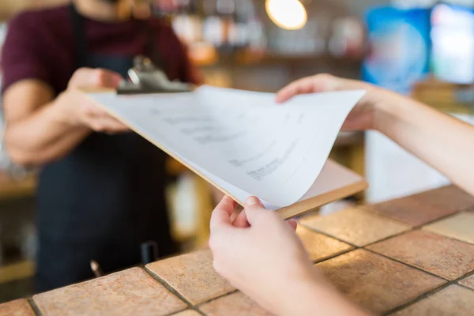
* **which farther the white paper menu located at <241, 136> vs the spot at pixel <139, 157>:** the spot at pixel <139, 157>
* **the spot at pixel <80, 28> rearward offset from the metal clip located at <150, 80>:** 10.5 in
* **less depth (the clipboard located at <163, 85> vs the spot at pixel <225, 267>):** the spot at pixel <225, 267>
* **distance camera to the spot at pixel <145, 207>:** 48.0 in
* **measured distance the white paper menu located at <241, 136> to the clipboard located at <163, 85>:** 5.9 in
